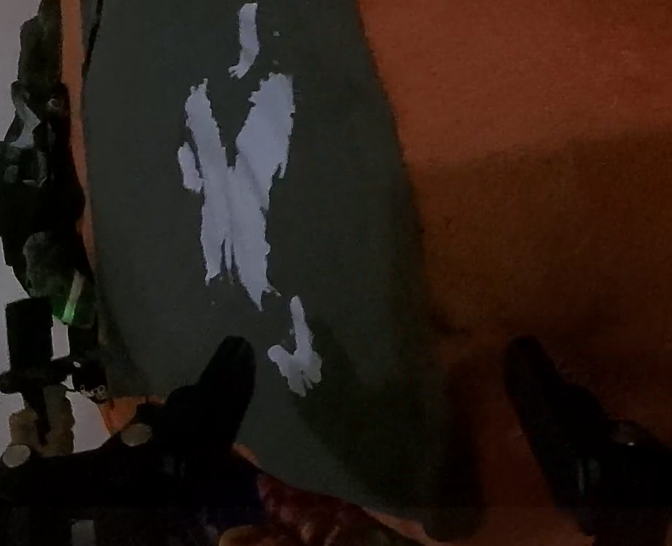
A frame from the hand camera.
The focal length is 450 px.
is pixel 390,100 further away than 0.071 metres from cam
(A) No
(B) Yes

(B)

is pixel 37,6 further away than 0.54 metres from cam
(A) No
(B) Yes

(B)

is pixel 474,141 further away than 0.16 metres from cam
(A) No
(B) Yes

(A)

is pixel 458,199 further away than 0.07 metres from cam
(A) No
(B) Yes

(B)

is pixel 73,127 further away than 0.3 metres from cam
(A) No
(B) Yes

(B)

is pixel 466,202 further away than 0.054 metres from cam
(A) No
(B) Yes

(B)

